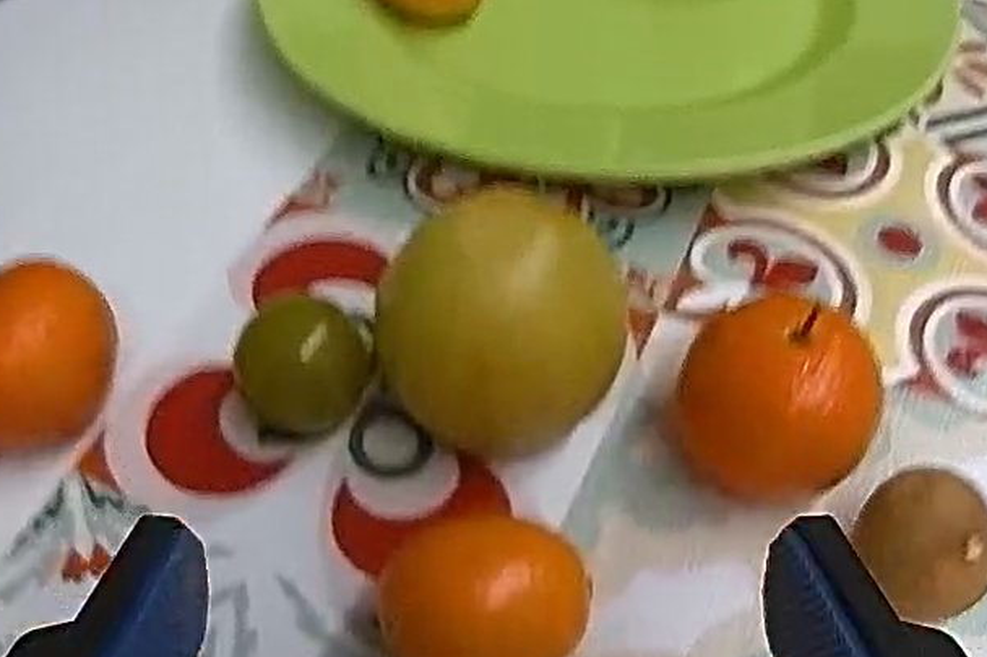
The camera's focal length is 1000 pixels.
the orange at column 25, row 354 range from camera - 18.4 centimetres
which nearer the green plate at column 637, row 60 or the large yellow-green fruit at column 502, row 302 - The large yellow-green fruit
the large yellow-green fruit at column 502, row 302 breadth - 4.9 centimetres
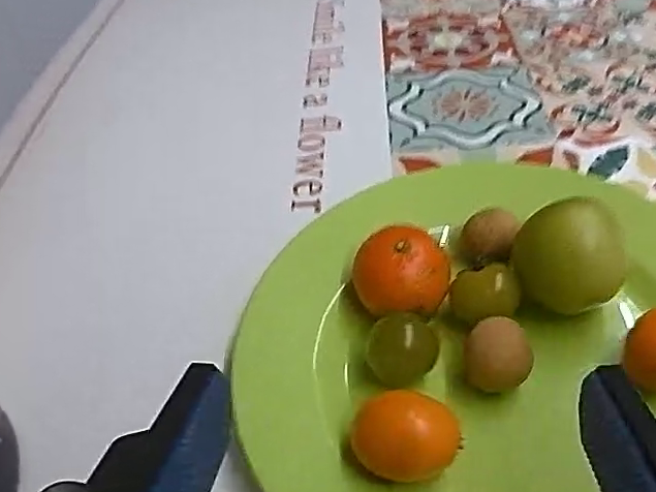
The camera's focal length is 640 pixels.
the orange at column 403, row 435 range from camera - 20.3 centimetres
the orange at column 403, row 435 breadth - 3.7 centimetres
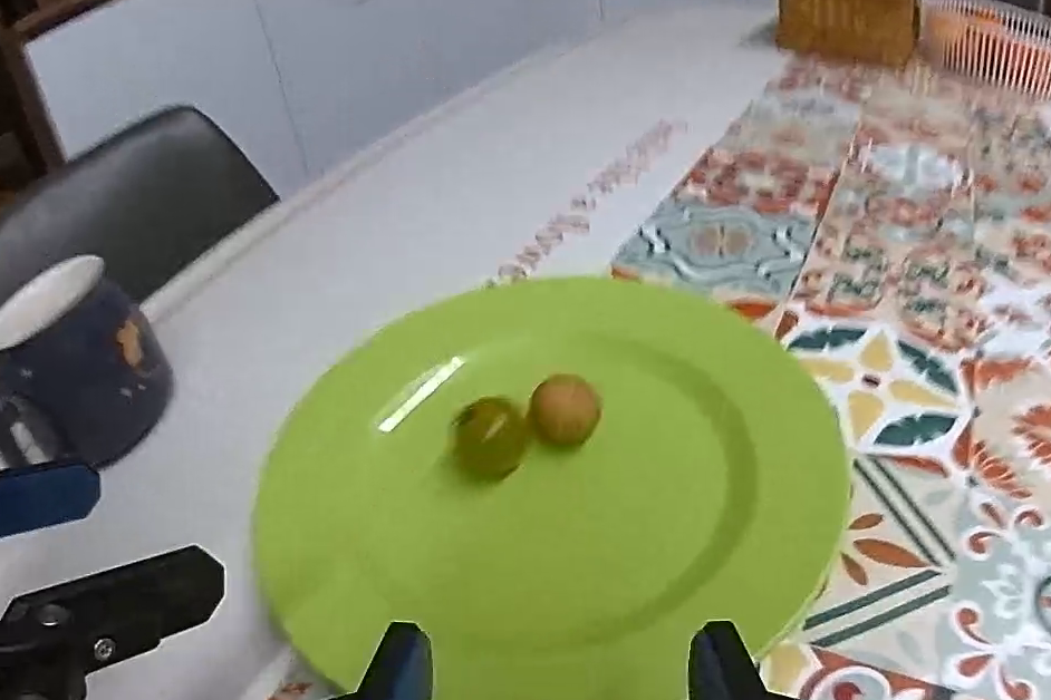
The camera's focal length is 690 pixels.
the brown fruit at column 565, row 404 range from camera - 26.2 centimetres
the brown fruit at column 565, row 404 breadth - 2.7 centimetres
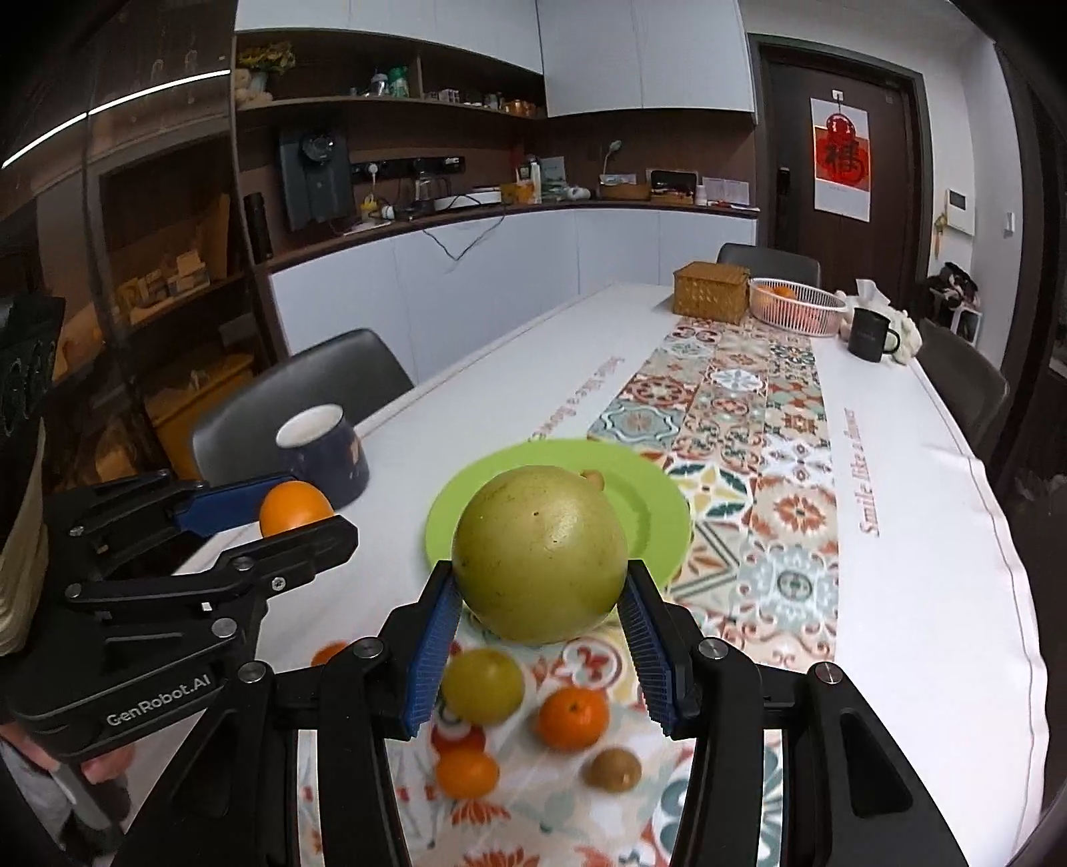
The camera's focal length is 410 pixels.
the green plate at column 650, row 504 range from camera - 34.8 centimetres
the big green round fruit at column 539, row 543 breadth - 4.2 centimetres
